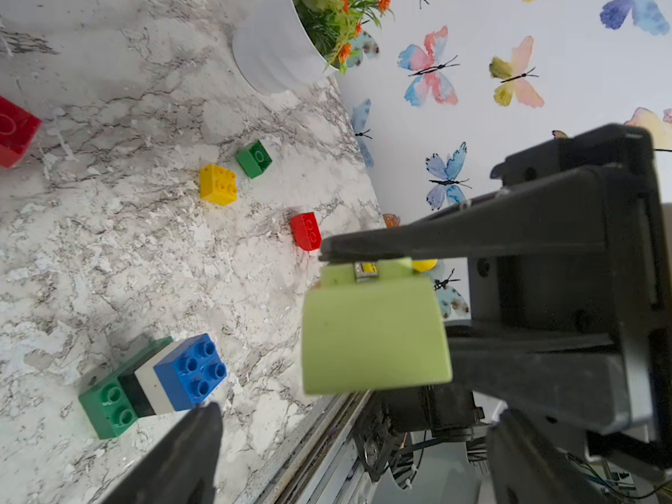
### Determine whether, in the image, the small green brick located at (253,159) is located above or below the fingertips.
above

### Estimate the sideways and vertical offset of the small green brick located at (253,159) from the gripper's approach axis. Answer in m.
left 0.114 metres; down 0.070 metres

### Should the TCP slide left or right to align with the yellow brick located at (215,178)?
left

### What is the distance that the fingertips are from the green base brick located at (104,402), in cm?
roughly 22.8 centimetres

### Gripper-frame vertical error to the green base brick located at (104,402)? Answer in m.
down 0.128 metres

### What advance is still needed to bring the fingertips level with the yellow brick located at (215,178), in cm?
roughly 29.7 centimetres

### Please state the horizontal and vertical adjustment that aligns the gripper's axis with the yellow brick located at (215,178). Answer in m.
left 0.138 metres; down 0.065 metres

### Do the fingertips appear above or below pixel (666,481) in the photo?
above

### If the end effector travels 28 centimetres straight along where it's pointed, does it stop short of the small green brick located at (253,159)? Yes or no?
yes

